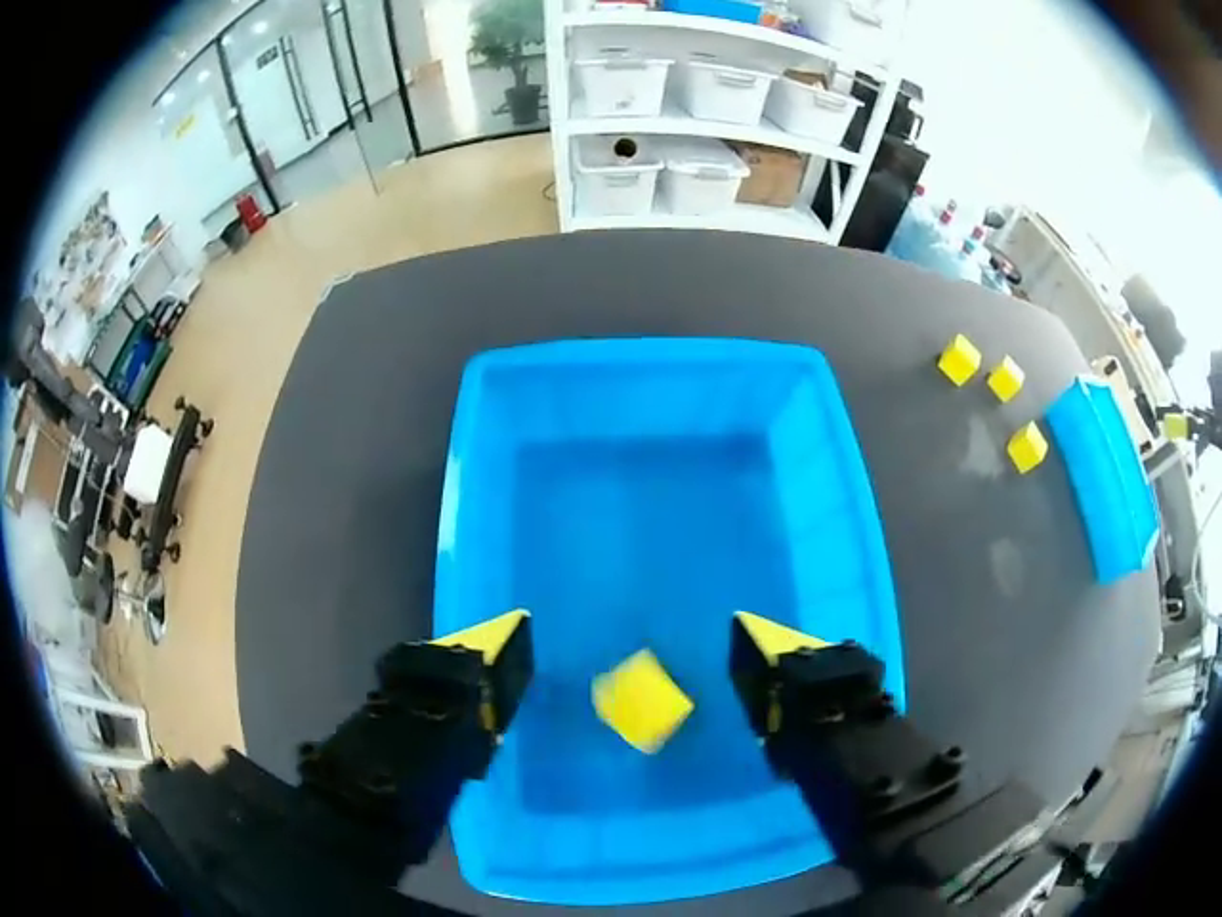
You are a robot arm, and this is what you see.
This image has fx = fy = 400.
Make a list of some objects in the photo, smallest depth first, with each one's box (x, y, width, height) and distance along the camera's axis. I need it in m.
1. large blue plastic tray: [435, 338, 470, 568]; 0.212 m
2. yellow cube: [938, 334, 43, 52]; 0.255 m
3. white storage bin: [663, 138, 87, 78]; 1.123 m
4. white storage bin: [575, 136, 88, 80]; 1.144 m
5. brown cardboard box: [729, 141, 79, 65]; 1.202 m
6. plastic water bottle: [886, 185, 53, 77]; 1.227 m

